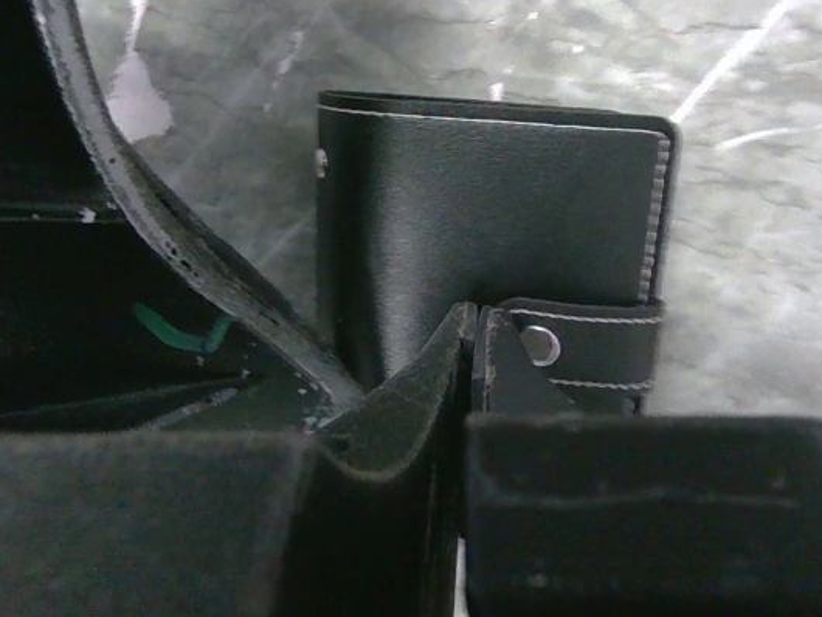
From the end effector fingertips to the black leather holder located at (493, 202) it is 0.027 metres.
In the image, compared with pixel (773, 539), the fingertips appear higher.
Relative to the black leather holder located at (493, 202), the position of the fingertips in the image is lower.
